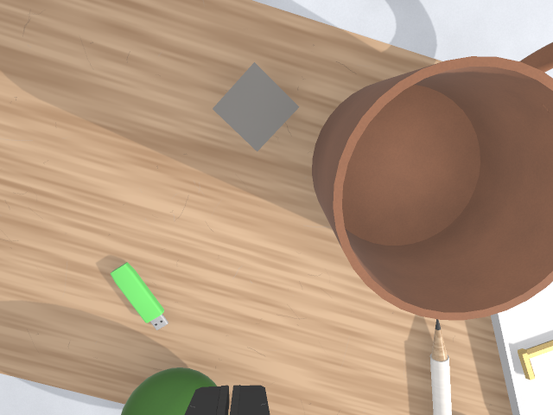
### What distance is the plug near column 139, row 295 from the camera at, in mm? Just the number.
226

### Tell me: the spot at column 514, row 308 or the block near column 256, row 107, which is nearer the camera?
block near column 256, row 107

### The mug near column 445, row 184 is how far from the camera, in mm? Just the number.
214

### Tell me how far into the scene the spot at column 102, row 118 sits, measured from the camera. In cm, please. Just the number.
21.0

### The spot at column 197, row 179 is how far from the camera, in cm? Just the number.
21.7

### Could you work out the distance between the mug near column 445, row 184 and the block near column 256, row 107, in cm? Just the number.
10.7

